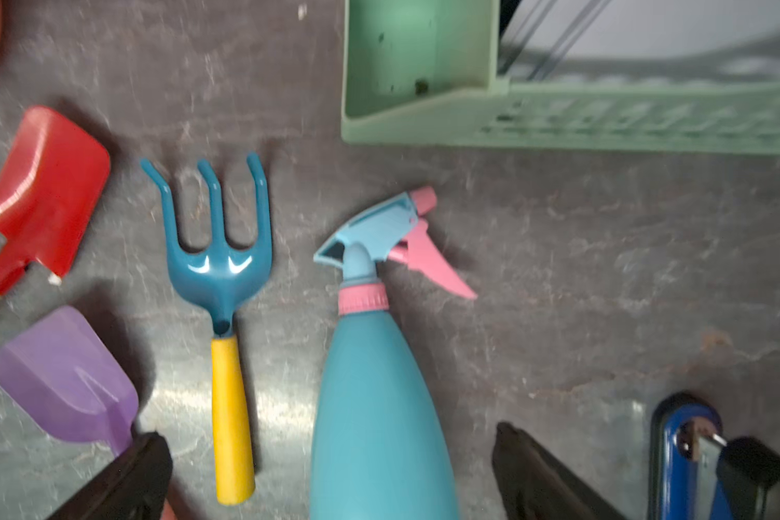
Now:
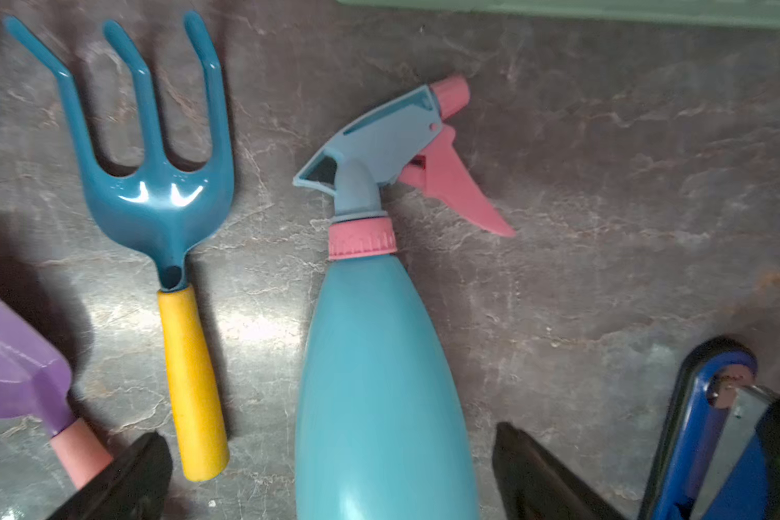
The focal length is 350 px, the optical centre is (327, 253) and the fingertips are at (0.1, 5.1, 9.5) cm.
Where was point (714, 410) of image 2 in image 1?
[690, 463]
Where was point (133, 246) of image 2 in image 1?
[196, 303]
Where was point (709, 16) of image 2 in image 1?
[604, 145]
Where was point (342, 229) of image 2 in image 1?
[348, 291]
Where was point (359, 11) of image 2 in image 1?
[359, 147]
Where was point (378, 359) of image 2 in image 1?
[373, 388]
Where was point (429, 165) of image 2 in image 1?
[411, 246]
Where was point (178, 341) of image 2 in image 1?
[222, 378]
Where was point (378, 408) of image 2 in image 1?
[373, 426]
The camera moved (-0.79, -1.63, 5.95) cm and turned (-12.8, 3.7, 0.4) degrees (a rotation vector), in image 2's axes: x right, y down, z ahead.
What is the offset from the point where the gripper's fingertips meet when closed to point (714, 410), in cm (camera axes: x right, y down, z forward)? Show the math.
Match in image 1: (690, 463)
Lens distortion: small
With the camera's turn undone = (690, 463) rotated by (12.8, -3.7, -0.4) degrees = (617, 357)
Parallax in x = 617 - 714 = -97 px
Pixels from centre = 617 - 327 = 290 px
Depth = (focal length * move right - pixels from centre * move ahead) / parallax = (350 * (-0.79) - 290 * 5.95) / (-97) = (-276.5 - 1725.5) / (-97) = -2002 / (-97) = 20.6 cm
Right of the camera: about 22.9 cm
Down from the camera: about 8.7 cm
Offset = (right, down, depth) - fingertips = (22.9, 8.7, 20.6) - (0.1, 5.1, 9.5) = (22.8, 3.6, 11.1) cm
Between the fingers? no
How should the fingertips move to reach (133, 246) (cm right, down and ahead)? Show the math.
Match in image 1: (196, 303)
Lens distortion: small
With the camera's turn undone = (196, 303) rotated by (12.8, -3.7, -0.4) degrees = (171, 226)
Parallax in x = 171 - 133 = 38 px
Pixels from centre = 171 - 327 = -156 px
Depth = (focal length * move right - pixels from centre * move ahead) / parallax = (350 * (-0.79) - (-156) * 5.95) / 38 = (-276.5 - (-928.2)) / 38 = 651.7 / 38 = 17.2 cm
Right of the camera = (x - centre x) * depth / focal length = (133 - 327) * 17.2 / 350 = -9.5 cm
Down from the camera = (y - centre y) * depth / focal length = (246 - 253) * 17.2 / 350 = -0.3 cm
Offset = (right, down, depth) - fingertips = (-9.5, -0.3, 17.2) - (0.1, 5.1, 9.5) = (-9.6, -5.4, 7.7) cm
Between the fingers? no
